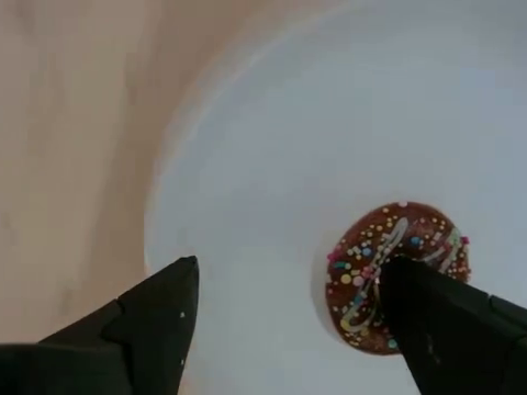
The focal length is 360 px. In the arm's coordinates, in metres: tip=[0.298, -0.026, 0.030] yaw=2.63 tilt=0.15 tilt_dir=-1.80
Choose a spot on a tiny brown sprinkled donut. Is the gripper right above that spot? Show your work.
Tiny brown sprinkled donut: pixel (360, 257)
Where the gripper would land: (282, 242)
Error right in the picture ≈ 0.021 m
Error up in the picture ≈ 0.005 m (as if seen from straight overhead; perspective puts the point's pixel below the landing spot)
Picture right, in the arm's axes = (cos(yaw), sin(yaw)) = (cos(2.63), sin(2.63)) = (-0.872, 0.490)
Picture up, in the arm's axes = (-sin(yaw), cos(yaw)) = (-0.490, -0.872)
Move = error right * picture right + error up * picture up = 0.021 * (-0.872, 0.490) + 0.005 * (-0.490, -0.872) = (-0.021, 0.006) m
Goal = tip + move = (0.298, -0.026) + (-0.021, 0.006) = (0.277, -0.020) m
Length of the move = sqrt((-0.021)^2 + 0.006^2) = 0.022 m
Lined up (within 0.02 m)? 0.022 >= 0.02, so no
